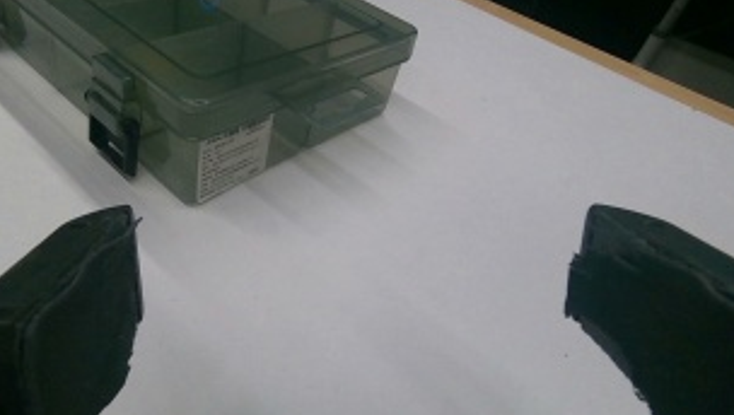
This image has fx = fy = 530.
**Question:** depth check: pixel [56, 162] beyond pixel [356, 90]?
(1) Yes (2) No
**Answer:** (2) No

**Question:** Distance from camera: which is greater, pixel [566, 252] or pixel [592, 259]?
(1) pixel [592, 259] (2) pixel [566, 252]
**Answer:** (2) pixel [566, 252]

**Question:** Is pixel [703, 119] nearer to the camera than pixel [228, 162], or the other way round?
(1) pixel [703, 119] (2) pixel [228, 162]
**Answer:** (2) pixel [228, 162]

**Question:** What depth does the camera see pixel [549, 100] at?
(1) 15.5 cm (2) 33.5 cm (3) 7.1 cm
**Answer:** (2) 33.5 cm

